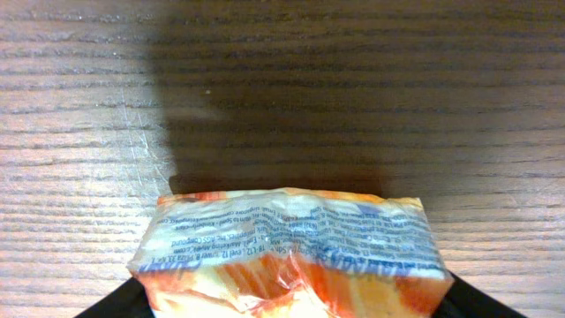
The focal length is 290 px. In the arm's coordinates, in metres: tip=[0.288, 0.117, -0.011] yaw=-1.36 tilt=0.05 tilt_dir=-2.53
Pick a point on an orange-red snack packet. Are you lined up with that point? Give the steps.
Orange-red snack packet: at (289, 252)
Going straight down, the gripper lands at: (279, 253)
Error right in the picture ≈ 0.002 m
Error up in the picture ≈ 0.027 m
Picture right, in the arm's axes = (cos(yaw), sin(yaw)) = (cos(-1.36), sin(-1.36)) = (0.209, -0.978)
Picture up, in the arm's axes = (-sin(yaw), cos(yaw)) = (0.978, 0.209)
Move = error right * picture right + error up * picture up = 0.002 * (0.209, -0.978) + 0.027 * (0.978, 0.209) = (0.027, 0.004) m
Goal = tip + move = (0.288, 0.117) + (0.027, 0.004) = (0.315, 0.121) m
Distance to move = sqrt(0.027^2 + 0.004^2) = 0.027 m
Lined up (within 0.02 m)? 0.027 >= 0.02, so no
